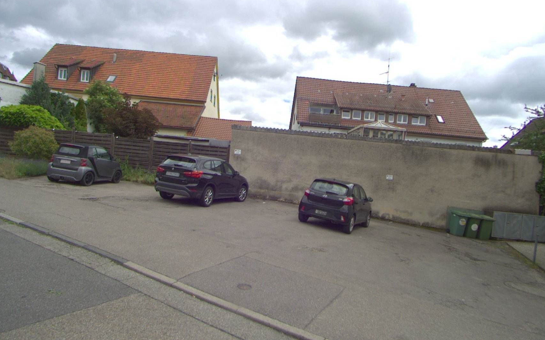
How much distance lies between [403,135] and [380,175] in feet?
50.2

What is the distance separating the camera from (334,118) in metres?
32.5

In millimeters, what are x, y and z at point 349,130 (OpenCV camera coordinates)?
(7849, -3869, 32842)

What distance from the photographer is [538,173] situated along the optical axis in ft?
51.2

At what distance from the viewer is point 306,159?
15190mm

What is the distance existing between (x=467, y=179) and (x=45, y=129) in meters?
20.2

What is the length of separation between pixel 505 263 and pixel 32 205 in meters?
13.1

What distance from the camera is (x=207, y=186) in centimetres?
1052

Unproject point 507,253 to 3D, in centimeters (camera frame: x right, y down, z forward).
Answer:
(882, 303, 1212)

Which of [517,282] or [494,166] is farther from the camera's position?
[494,166]

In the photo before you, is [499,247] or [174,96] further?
[174,96]

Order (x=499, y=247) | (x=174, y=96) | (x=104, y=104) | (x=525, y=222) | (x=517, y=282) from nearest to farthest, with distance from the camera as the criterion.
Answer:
1. (x=517, y=282)
2. (x=499, y=247)
3. (x=525, y=222)
4. (x=104, y=104)
5. (x=174, y=96)

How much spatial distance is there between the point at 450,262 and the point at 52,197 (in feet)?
35.4

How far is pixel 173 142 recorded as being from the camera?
15.3m

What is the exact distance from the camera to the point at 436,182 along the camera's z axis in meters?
15.4

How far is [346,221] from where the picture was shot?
29.7ft

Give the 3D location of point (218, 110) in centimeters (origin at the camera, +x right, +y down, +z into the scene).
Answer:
(-718, -759, 4182)

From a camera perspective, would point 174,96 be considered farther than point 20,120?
Yes

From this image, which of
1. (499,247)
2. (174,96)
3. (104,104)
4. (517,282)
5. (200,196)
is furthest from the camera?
(174,96)

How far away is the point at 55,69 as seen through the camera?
33844 mm

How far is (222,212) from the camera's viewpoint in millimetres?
9749

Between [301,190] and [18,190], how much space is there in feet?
35.2

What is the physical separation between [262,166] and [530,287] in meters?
10.5
